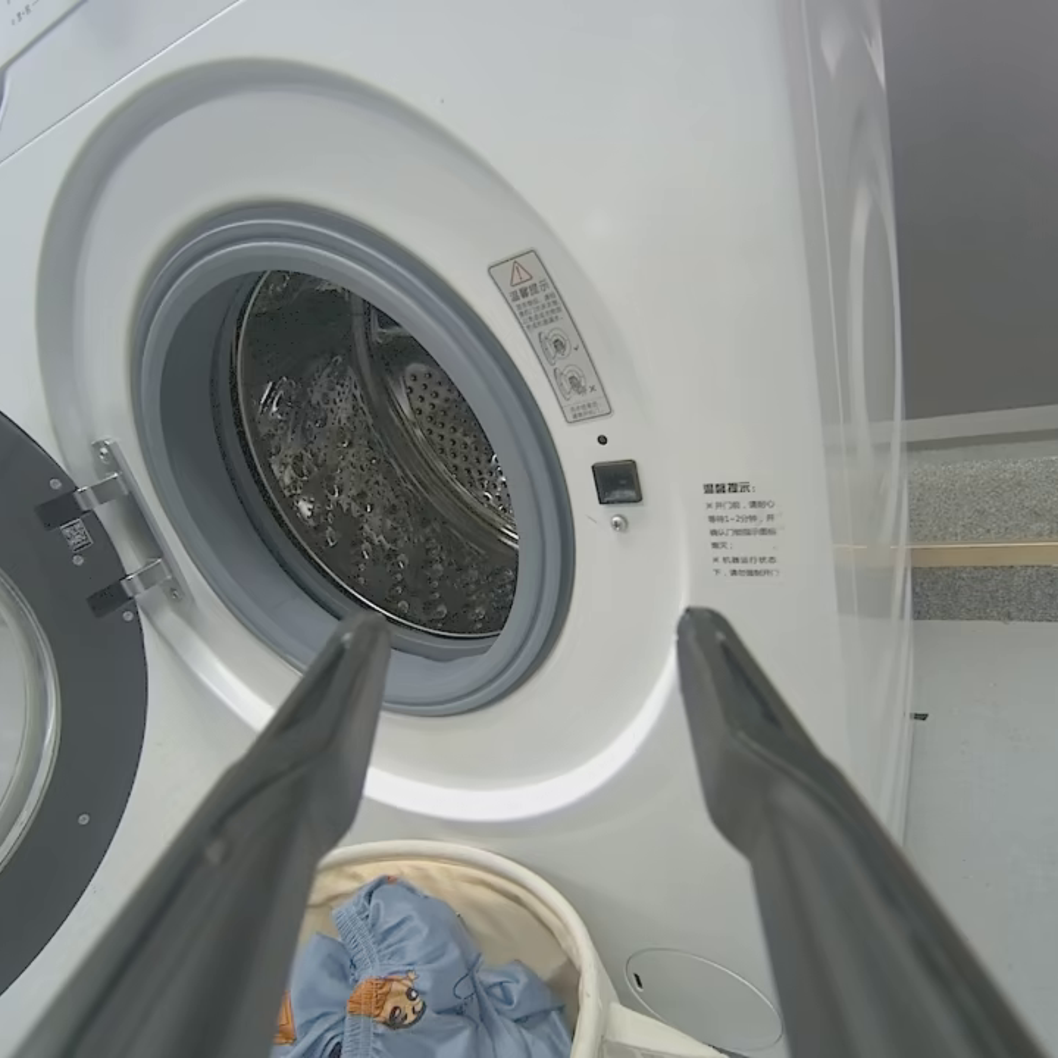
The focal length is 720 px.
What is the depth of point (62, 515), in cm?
52.4
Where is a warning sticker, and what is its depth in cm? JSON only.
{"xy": [520, 276], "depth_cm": 33.5}
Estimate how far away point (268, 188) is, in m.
0.379
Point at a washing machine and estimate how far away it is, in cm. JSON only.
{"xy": [416, 274], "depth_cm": 36.1}
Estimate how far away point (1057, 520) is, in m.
0.878
